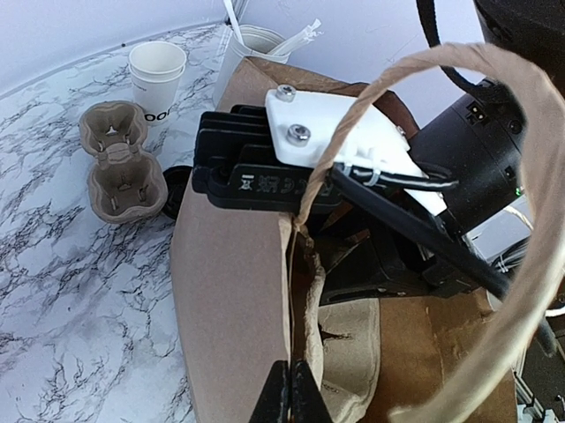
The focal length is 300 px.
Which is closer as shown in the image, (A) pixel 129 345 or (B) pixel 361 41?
(A) pixel 129 345

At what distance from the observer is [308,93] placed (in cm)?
10.1

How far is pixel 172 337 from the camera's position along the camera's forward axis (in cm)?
33.5

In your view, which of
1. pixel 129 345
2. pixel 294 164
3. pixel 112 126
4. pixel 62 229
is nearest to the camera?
pixel 294 164

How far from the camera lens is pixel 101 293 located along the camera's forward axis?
0.32 m

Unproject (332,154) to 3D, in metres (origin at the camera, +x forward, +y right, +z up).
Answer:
(0.084, 0.013, 0.018)

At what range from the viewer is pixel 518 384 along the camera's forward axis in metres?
0.52

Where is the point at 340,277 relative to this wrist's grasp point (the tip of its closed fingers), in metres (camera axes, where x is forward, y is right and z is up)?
(0.048, 0.024, 0.024)

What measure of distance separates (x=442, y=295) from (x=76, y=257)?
40.6cm

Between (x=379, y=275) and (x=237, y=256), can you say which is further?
(x=237, y=256)

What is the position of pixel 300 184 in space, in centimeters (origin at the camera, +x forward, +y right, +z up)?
(9.1, 0.4, 1.0)

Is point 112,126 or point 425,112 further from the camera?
point 425,112

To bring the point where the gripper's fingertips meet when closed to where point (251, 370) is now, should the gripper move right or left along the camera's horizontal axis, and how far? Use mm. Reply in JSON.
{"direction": "left", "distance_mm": 18}

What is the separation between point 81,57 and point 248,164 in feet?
2.19

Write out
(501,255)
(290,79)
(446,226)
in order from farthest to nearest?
(501,255) > (290,79) > (446,226)

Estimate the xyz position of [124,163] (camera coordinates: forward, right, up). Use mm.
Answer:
(368, -227, 75)

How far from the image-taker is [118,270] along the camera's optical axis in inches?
13.52

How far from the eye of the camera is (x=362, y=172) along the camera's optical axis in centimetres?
9.7

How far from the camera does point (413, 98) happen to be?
1.927 ft

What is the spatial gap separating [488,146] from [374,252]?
0.07 m

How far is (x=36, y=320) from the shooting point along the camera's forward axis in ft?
0.87

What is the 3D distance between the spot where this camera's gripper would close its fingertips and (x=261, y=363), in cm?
2.3

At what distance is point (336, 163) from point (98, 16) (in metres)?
0.66

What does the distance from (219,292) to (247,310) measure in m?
0.04

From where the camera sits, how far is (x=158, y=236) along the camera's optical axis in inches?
15.22

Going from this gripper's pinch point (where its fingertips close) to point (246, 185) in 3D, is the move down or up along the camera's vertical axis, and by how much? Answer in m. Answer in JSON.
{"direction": "up", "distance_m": 0.063}

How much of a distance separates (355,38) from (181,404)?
0.77 m
